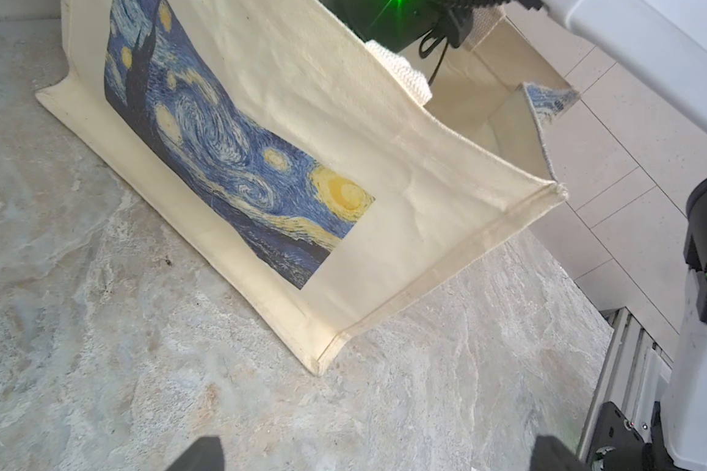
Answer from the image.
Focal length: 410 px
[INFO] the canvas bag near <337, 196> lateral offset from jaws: 2.7 centimetres left
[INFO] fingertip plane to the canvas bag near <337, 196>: 18.0 centimetres
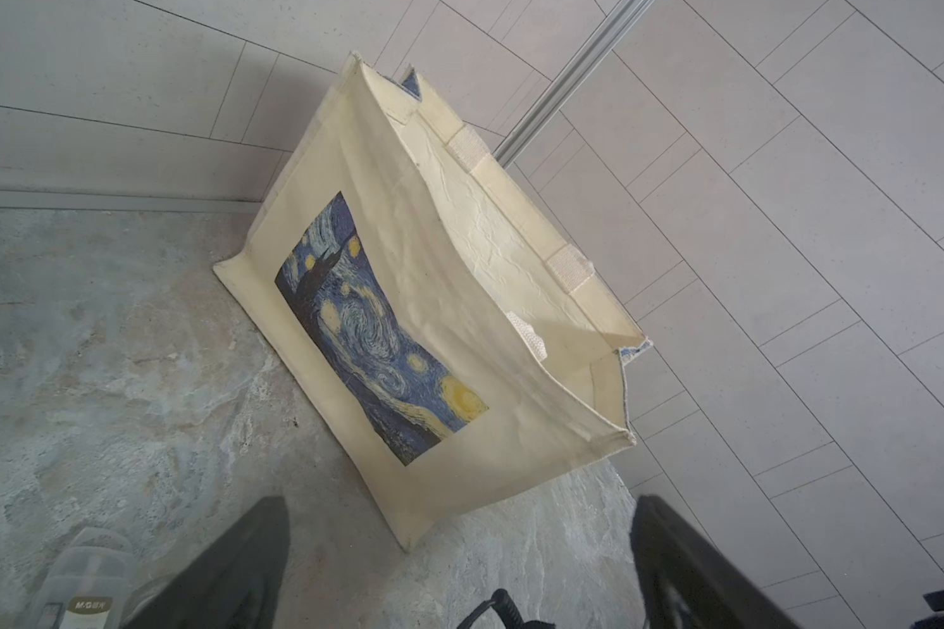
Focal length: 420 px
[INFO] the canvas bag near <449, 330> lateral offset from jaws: 1.0 centimetres left
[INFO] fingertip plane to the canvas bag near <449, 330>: 20.1 centimetres
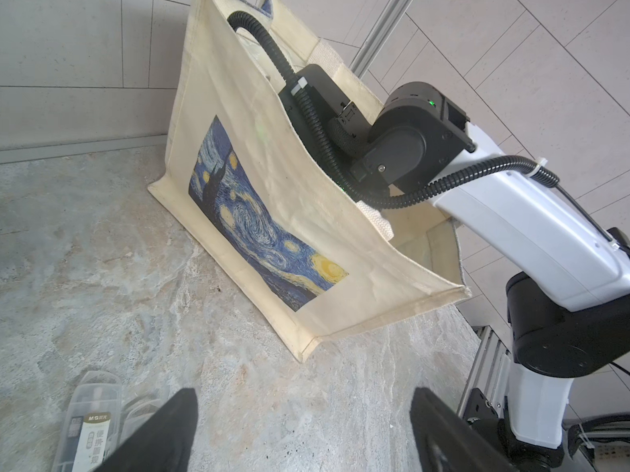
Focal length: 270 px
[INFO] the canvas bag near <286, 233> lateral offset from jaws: 2.1 centimetres left
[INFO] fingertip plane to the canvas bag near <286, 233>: 19.6 centimetres
